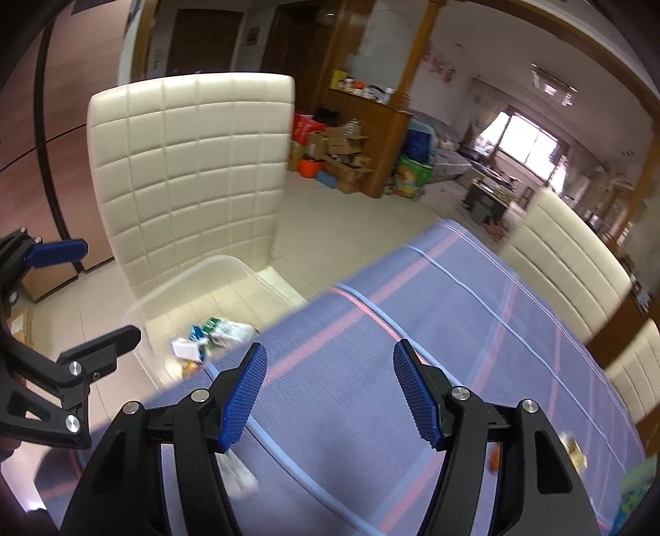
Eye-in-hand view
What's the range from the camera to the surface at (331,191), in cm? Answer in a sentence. The camera is separated from the surface at (331,191) by 214.3 centimeters.
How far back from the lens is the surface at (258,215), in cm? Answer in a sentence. The z-distance from the camera to the surface at (258,215) is 54.2 centimeters.
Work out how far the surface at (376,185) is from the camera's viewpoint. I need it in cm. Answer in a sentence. The camera depth at the surface at (376,185) is 219.5 centimeters.
